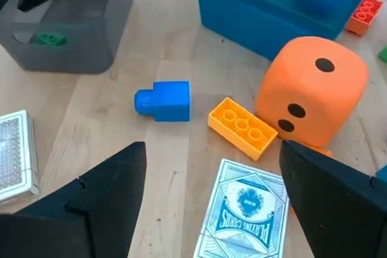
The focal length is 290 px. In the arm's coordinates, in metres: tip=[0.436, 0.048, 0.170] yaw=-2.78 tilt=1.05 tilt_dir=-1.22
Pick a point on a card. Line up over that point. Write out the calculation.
Card: pixel (243, 203)
Where the gripper would land: (195, 249)
Error right in the image ≈ 0.041 m
Error up in the image ≈ 0.036 m
Image right, in the arm's axes = (cos(yaw), sin(yaw)) = (cos(-2.78), sin(-2.78)) = (-0.935, -0.354)
Image up, in the arm's axes = (-sin(yaw), cos(yaw)) = (0.354, -0.935)
Move = error right × image right + error up × image up = 0.041 × (-0.935, -0.354) + 0.036 × (0.354, -0.935) = (-0.026, -0.048) m
Target = tip + move = (0.436, 0.048) + (-0.026, -0.048) = (0.410, 0.000) m
Distance to move = √((-0.026)² + (-0.048)²) = 0.055 m
Lined up before the move (within 0.02 m)? 0.055 ≥ 0.02, so no
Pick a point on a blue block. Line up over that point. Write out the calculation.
Blue block: pixel (163, 101)
Where the gripper would land: (195, 249)
Error right in the image ≈ -0.029 m
Error up in the image ≈ 0.134 m
Image right, in the arm's axes = (cos(yaw), sin(yaw)) = (cos(-2.78), sin(-2.78)) = (-0.935, -0.354)
Image up, in the arm's axes = (-sin(yaw), cos(yaw)) = (0.354, -0.935)
Move = error right × image right + error up × image up = -0.029 × (-0.935, -0.354) + 0.134 × (0.354, -0.935) = (0.075, -0.115) m
Target = tip + move = (0.436, 0.048) + (0.075, -0.115) = (0.511, -0.067) m
Distance to move = √(0.075² + (-0.115)²) = 0.137 m
Lined up before the move (within 0.02 m)? 0.137 ≥ 0.02, so no
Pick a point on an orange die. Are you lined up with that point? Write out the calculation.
Orange die: pixel (310, 89)
Where the gripper would land: (195, 249)
Error right in the image ≈ 0.098 m
Error up in the image ≈ 0.108 m
Image right, in the arm's axes = (cos(yaw), sin(yaw)) = (cos(-2.78), sin(-2.78)) = (-0.935, -0.354)
Image up, in the arm's axes = (-sin(yaw), cos(yaw)) = (0.354, -0.935)
Move = error right × image right + error up × image up = 0.098 × (-0.935, -0.354) + 0.108 × (0.354, -0.935) = (-0.053, -0.136) m
Target = tip + move = (0.436, 0.048) + (-0.053, -0.136) = (0.383, -0.088) m
Distance to move = √((-0.053)² + (-0.136)²) = 0.146 m
Lined up (within 0.02 m)? 0.146 ≥ 0.02, so no
